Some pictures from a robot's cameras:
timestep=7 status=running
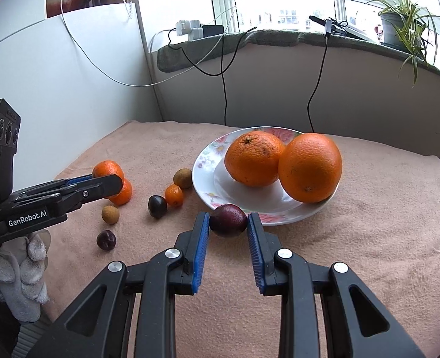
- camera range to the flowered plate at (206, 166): 24.4 centimetres
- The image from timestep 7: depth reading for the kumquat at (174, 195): 22.4 centimetres
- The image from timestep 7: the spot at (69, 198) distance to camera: 10.5 centimetres
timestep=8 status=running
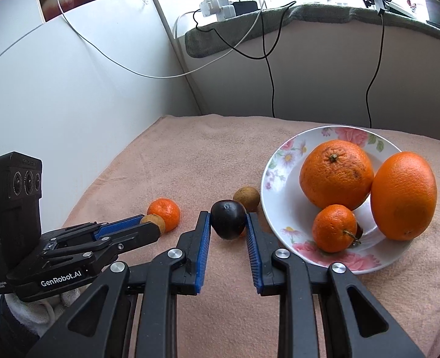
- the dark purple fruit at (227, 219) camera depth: 11.1 centimetres
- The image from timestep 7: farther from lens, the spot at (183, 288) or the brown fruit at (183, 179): the brown fruit at (183, 179)
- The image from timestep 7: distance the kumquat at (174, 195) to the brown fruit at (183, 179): 2.9 centimetres
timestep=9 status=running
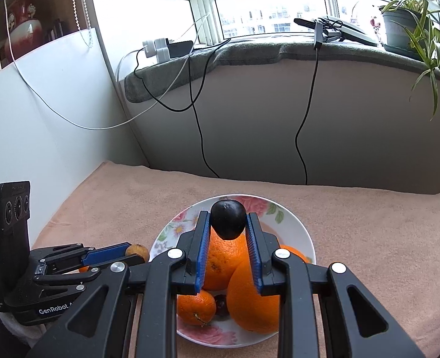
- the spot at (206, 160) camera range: 49.6 centimetres
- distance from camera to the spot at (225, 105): 37.0 centimetres
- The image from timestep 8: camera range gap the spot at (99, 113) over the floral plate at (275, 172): 13.9 centimetres
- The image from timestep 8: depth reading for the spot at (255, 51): 35.0 centimetres
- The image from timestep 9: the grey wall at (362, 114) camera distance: 26.5 centimetres
